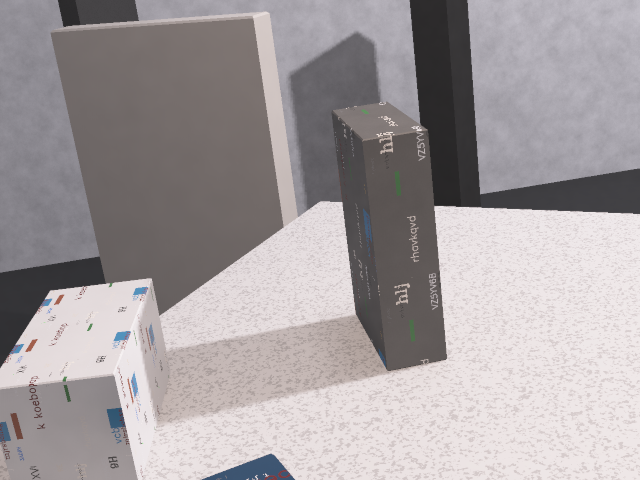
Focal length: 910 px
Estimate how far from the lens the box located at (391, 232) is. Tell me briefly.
Somewhere near 565 millimeters.
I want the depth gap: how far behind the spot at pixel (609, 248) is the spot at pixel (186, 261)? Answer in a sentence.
The spot at pixel (186, 261) sits 1065 millimeters further back.
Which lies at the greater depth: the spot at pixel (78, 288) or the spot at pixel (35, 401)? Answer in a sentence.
I'd go with the spot at pixel (78, 288).
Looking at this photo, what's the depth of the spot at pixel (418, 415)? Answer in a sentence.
It's about 541 millimeters away.
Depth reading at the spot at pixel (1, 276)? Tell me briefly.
Maybe 3027 millimeters.
